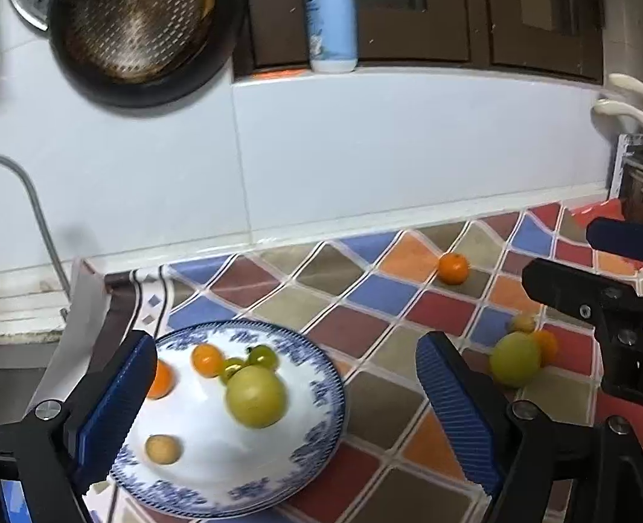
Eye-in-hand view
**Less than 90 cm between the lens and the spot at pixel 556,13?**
Yes.

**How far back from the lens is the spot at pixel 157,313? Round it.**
Depth: 42 cm.

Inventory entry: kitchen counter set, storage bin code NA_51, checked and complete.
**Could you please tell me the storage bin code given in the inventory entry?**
NA_51

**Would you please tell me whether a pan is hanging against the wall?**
Yes, at the top left.

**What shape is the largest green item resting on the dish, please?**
Roughly round.

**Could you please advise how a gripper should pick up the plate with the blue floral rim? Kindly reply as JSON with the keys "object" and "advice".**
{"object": "plate with blue floral rim", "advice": "Take the loose items off first so they don't roll away, then grip the rim gently and keep the plate level while lifting."}

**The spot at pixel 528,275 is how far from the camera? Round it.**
14 cm.

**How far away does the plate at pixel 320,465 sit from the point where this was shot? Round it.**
That's 24 cm.

